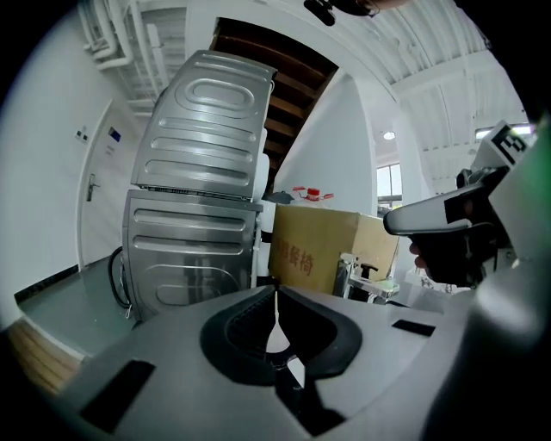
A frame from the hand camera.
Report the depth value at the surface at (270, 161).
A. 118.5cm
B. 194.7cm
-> B. 194.7cm
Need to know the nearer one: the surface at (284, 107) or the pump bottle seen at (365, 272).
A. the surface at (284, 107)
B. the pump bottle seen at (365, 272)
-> B. the pump bottle seen at (365, 272)
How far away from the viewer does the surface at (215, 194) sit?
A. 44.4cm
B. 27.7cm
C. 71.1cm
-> A. 44.4cm
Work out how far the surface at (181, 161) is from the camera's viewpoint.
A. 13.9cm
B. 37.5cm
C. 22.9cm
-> B. 37.5cm
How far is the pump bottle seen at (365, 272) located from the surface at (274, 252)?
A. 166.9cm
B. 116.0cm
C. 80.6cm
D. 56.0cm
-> D. 56.0cm
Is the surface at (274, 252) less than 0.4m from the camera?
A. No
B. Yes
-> A. No
